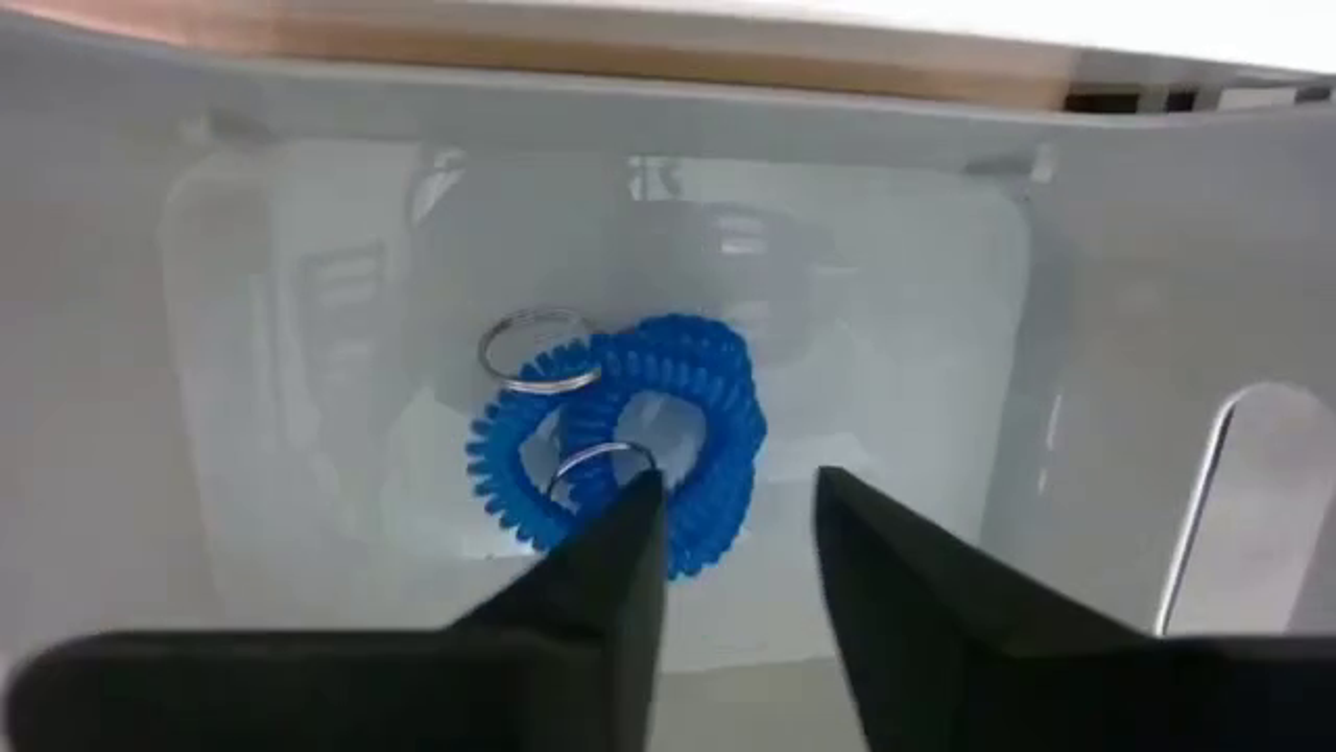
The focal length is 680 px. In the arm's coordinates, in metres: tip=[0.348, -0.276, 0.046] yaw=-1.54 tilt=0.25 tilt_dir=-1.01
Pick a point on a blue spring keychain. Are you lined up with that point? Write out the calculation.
Blue spring keychain: at (675, 356)
Where the gripper would land: (696, 444)
Gap right in the picture: about -0.003 m
Gap up in the picture: about 0.018 m
Picture right, in the arm's axes = (cos(yaw), sin(yaw)) = (cos(-1.54), sin(-1.54)) = (0.031, -1.000)
Picture up, in the arm's axes = (-sin(yaw), cos(yaw)) = (1.000, 0.031)
Move = gap right * picture right + gap up * picture up = -0.003 * (0.031, -1.000) + 0.018 * (1.000, 0.031) = (0.018, 0.004) m
Target = tip + move = (0.348, -0.276) + (0.018, 0.004) = (0.366, -0.272) m
Length of the move = sqrt(0.018^2 + 0.004^2) = 0.018 m
Lined up (within 0.02 m)? 0.018 < 0.02, so yes
